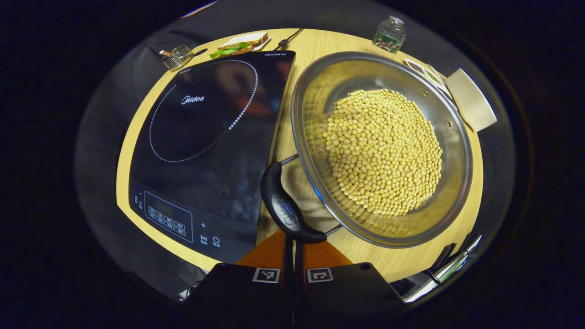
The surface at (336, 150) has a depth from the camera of 0.154 m.
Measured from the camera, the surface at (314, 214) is 0.151 m away.
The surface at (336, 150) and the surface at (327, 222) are 0.092 m apart.
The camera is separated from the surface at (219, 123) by 0.139 m.
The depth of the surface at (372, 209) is 0.142 m.
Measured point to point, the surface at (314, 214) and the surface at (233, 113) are 0.155 m apart.
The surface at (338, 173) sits 0.152 m from the camera.
